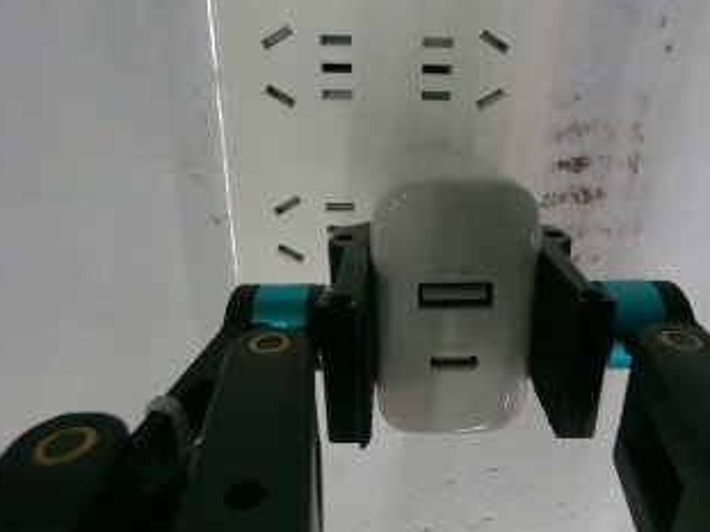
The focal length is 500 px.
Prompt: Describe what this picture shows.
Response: A black gripper with teal bands holds a white charger with two ports in front of a white panel of power sockets, on a pale surface with some brown marks.

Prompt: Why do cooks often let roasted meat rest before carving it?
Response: Resting helps the meat hold on to its juices, so less runs out when it is cut.

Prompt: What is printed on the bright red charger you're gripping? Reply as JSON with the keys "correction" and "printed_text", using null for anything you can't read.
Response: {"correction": "The charger is white, not bright red.", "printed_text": null}

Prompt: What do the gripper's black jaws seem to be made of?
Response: Probably plastic

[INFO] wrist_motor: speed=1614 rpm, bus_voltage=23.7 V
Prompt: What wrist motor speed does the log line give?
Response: The log line gives a wrist motor speed of 1614 rpm.

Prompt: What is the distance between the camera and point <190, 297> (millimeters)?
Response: 179 millimeters.

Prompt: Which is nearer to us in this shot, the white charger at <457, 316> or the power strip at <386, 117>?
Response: The white charger.

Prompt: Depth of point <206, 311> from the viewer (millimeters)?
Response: 181 millimeters.

